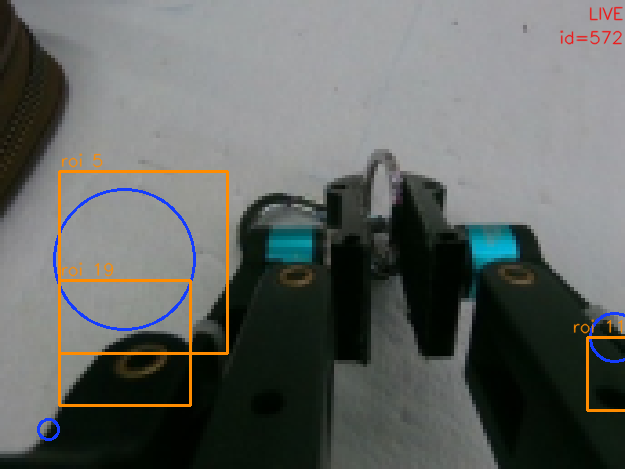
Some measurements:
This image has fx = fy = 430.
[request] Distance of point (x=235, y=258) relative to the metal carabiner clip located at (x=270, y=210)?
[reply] In the real scene, the metal carabiner clip located at (x=270, y=210) and point (x=235, y=258) are separated by 17 mm, point to point.
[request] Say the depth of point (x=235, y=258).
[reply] From the lens, point (x=235, y=258) is about 121 mm away.
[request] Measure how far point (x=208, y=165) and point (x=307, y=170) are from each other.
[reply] The real-world distance between point (x=208, y=165) and point (x=307, y=170) is approximately 32 mm.
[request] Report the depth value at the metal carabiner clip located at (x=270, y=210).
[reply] The metal carabiner clip located at (x=270, y=210) lies at roughly 125 mm from the camera.
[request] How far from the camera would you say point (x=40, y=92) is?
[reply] The range from the camera to point (x=40, y=92) is 141 mm.
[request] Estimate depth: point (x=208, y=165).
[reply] The camera is separated from point (x=208, y=165) by 136 mm.
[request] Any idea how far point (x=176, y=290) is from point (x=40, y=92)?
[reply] The real-world distance between point (x=176, y=290) and point (x=40, y=92) is approximately 81 mm.
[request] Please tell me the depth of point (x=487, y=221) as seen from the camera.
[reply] From the lens, point (x=487, y=221) is about 118 mm away.
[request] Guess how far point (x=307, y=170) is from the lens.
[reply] Seen from the camera, point (x=307, y=170) lies at a depth of 132 mm.
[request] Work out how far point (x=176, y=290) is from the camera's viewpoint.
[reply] The distance from the camera to point (x=176, y=290) comes out to 119 mm.
